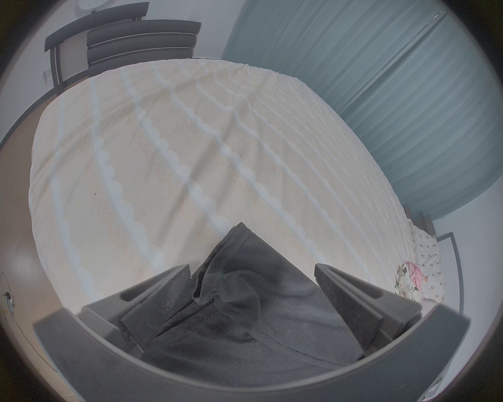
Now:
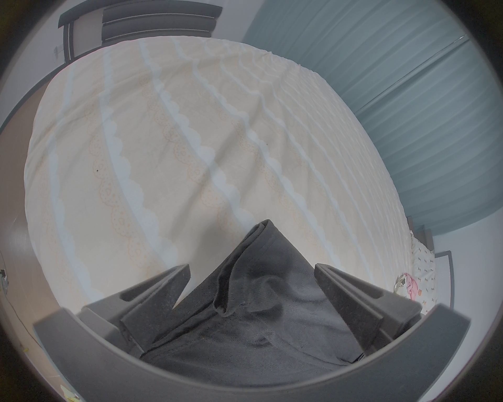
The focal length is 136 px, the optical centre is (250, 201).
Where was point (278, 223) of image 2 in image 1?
[254, 225]
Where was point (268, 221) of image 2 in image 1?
[240, 224]
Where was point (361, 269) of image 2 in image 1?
[352, 263]
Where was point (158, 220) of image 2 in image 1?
[147, 230]
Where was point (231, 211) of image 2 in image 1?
[208, 219]
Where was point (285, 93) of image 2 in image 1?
[261, 104]
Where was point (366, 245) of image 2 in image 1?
[355, 239]
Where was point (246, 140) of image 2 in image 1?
[219, 154]
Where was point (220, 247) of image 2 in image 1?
[200, 250]
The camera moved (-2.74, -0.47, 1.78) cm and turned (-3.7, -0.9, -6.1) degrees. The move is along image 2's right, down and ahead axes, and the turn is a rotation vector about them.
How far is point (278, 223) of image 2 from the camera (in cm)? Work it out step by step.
Same point in image 1: (254, 225)
Lens distortion: small
With the camera's turn undone = (254, 225) rotated by (3.7, 0.9, 6.1) degrees = (254, 216)
Parallax in x = 254 − 278 = -24 px
Pixels from centre = 254 − 250 = 4 px
Depth = (focal length × move right − pixels from centre × move ahead) ÷ parallax = (136 × (-2.74) − 4 × 1.78) ÷ (-24) = (-372.64 − 7.12) ÷ (-24) = -379.76 ÷ (-24) = 15.8 cm
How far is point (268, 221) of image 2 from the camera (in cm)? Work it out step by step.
Same point in image 1: (240, 224)
Lens distortion: small
With the camera's turn undone = (240, 224) rotated by (3.7, 0.9, 6.1) degrees = (240, 214)
Parallax in x = 240 − 268 = -28 px
Pixels from centre = 240 − 250 = -10 px
Depth = (focal length × move right − pixels from centre × move ahead) ÷ parallax = (136 × (-2.74) − (-10) × 1.78) ÷ (-28) = (-372.64 − (-17.8)) ÷ (-28) = -354.84 ÷ (-28) = 12.7 cm
